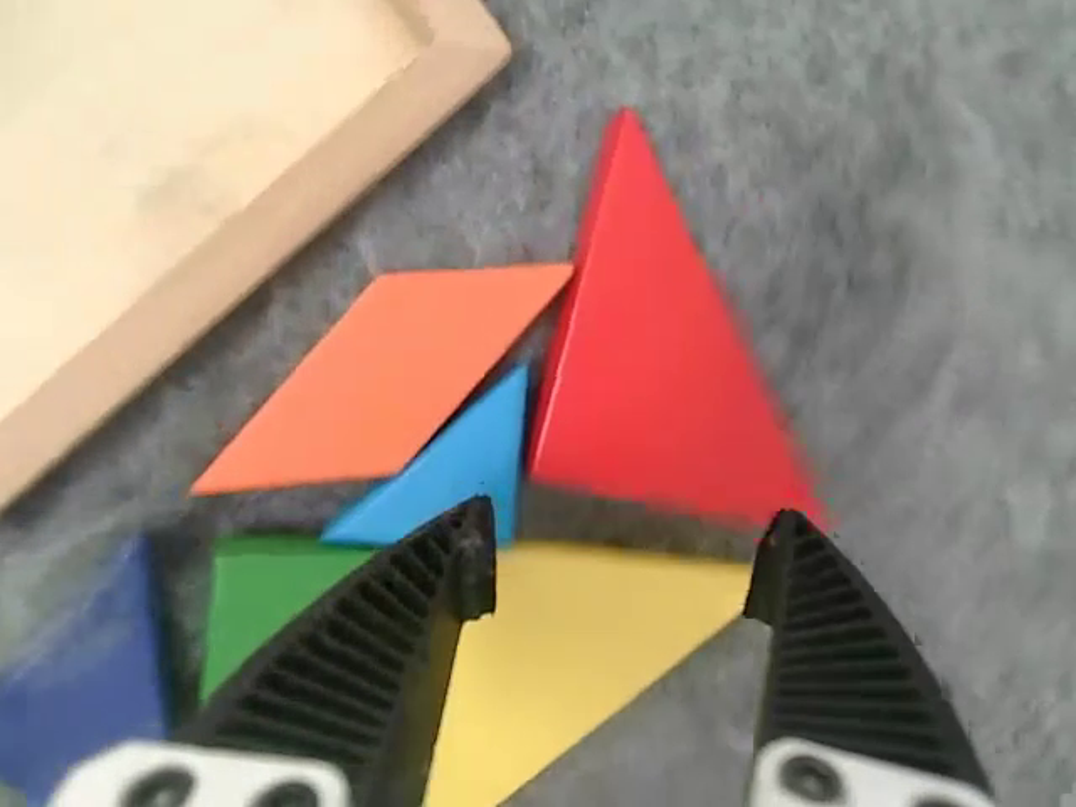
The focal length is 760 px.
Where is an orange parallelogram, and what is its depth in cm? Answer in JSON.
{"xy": [389, 379], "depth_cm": 13.6}
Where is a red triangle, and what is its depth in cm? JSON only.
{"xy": [648, 379], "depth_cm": 14.8}
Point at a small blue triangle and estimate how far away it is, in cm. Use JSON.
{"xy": [446, 479], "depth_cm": 14.0}
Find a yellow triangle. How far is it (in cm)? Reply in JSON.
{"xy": [564, 646], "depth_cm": 15.2}
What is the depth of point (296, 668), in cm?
8.8
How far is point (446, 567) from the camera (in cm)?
10.8
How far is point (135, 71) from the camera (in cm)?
12.3
